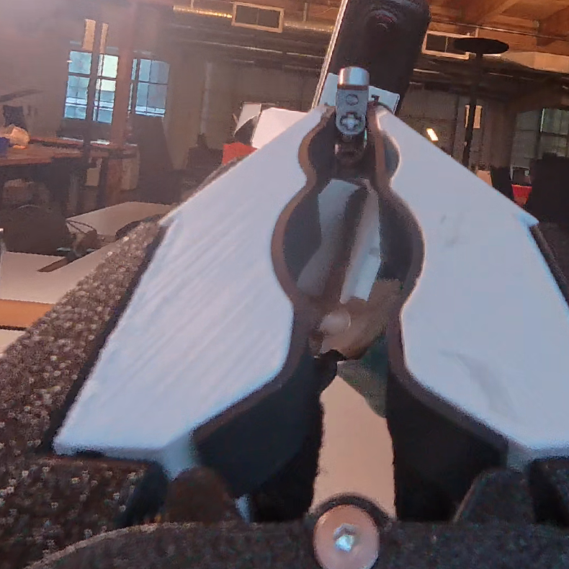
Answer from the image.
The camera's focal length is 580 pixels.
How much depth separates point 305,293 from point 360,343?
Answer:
6.7cm
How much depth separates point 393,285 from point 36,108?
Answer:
423.9cm
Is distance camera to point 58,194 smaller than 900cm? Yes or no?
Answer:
yes
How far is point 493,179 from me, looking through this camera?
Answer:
463.8cm
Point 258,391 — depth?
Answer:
7.4cm
